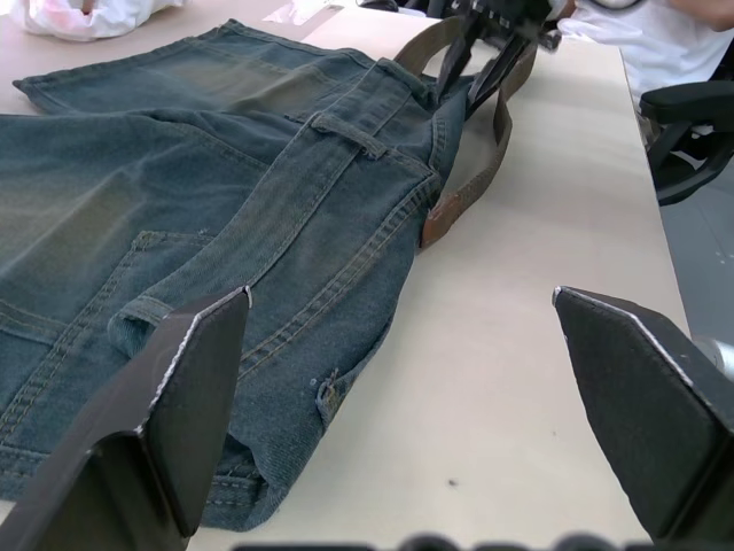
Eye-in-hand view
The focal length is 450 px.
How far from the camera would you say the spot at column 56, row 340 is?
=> ~21.8 cm
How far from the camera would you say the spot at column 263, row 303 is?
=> ~23.1 cm
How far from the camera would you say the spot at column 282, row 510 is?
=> ~17.6 cm
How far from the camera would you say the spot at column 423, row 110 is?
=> ~40.3 cm
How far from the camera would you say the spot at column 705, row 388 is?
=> ~6.2 cm
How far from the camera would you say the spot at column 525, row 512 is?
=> ~17.9 cm
